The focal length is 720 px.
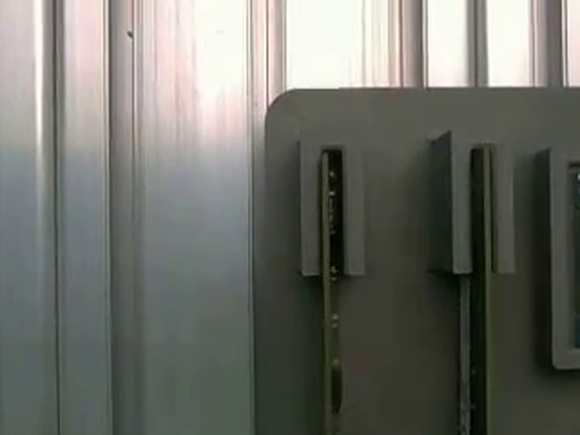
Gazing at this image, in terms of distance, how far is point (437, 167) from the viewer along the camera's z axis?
18.7 cm

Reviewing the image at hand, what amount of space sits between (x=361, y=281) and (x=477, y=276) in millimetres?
32

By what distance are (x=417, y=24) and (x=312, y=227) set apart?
0.07 metres

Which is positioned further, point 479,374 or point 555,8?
point 555,8

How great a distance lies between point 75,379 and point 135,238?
43mm

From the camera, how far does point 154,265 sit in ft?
0.66

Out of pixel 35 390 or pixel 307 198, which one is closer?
pixel 307 198

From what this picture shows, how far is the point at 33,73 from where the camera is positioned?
8.00 inches

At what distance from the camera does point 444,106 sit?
0.20m

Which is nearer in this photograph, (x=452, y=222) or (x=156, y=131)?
(x=452, y=222)

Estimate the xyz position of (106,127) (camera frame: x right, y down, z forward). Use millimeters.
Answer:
(-52, -25, 203)

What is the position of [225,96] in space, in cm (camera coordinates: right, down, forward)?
(-1.8, -3.4, 20.2)

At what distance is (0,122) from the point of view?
0.20m

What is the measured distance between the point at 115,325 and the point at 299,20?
101 millimetres

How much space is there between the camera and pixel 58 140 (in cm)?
20.3

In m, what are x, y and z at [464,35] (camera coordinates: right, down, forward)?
(0.050, -0.052, 0.203)

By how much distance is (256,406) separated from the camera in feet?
0.65

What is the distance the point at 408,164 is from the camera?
194 mm

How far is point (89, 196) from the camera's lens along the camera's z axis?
202 millimetres

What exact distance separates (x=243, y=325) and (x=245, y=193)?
1.45 inches
